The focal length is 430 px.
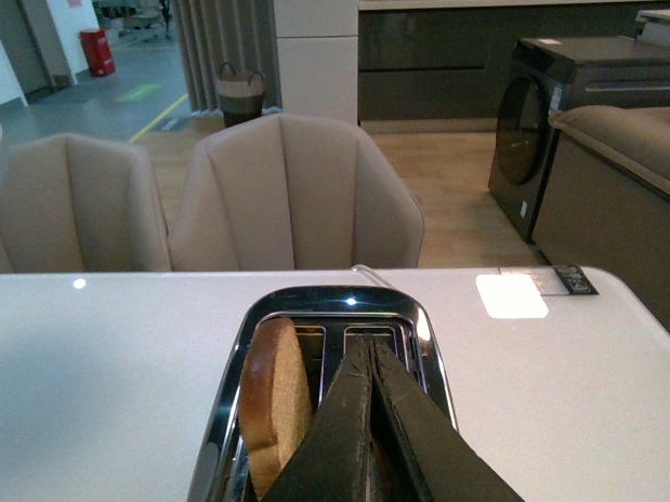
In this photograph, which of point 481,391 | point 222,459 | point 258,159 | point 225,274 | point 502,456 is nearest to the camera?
point 222,459

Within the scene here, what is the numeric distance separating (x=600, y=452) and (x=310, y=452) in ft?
1.68

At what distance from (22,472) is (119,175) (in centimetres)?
52.0

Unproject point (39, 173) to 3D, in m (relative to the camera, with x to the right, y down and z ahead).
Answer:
(-0.572, -0.150, 0.822)

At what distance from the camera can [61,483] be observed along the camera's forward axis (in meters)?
0.43

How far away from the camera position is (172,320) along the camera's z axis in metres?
0.63

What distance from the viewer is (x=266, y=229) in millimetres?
885

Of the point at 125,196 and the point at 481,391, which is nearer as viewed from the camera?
the point at 481,391

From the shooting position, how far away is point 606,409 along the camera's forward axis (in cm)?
49.3

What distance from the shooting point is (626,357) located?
0.56 metres

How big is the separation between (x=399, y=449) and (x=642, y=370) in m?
0.61

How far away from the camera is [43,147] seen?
0.82 metres

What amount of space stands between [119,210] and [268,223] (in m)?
0.28

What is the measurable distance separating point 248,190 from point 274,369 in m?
0.66

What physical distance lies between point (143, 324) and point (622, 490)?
0.61 metres

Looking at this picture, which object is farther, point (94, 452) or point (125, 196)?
point (125, 196)

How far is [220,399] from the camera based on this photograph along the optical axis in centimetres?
27.8

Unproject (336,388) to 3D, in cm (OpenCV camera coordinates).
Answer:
(0.0, 2.5, 7.9)

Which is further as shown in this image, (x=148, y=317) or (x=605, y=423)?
(x=148, y=317)

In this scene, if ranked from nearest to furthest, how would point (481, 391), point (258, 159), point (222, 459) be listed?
point (222, 459)
point (481, 391)
point (258, 159)

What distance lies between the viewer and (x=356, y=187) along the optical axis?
34.79 inches

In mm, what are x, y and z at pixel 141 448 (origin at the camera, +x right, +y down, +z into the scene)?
(-209, 213, 457)

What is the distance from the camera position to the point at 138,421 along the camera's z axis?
0.48 meters
